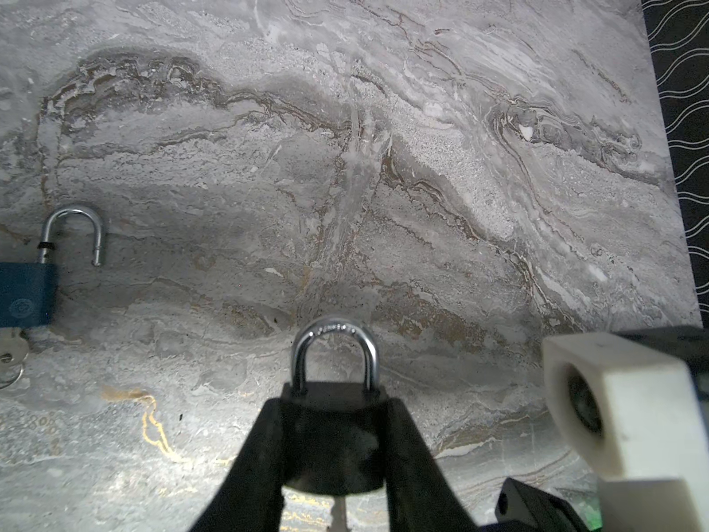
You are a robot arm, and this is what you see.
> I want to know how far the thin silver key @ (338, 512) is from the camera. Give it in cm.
10.1 cm
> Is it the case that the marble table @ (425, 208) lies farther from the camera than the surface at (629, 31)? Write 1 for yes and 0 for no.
0
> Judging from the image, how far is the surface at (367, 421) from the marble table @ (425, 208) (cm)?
23.4 cm
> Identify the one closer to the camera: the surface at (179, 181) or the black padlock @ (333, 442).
the black padlock @ (333, 442)
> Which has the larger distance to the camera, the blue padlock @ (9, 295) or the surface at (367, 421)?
the blue padlock @ (9, 295)
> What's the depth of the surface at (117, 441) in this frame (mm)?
183 mm
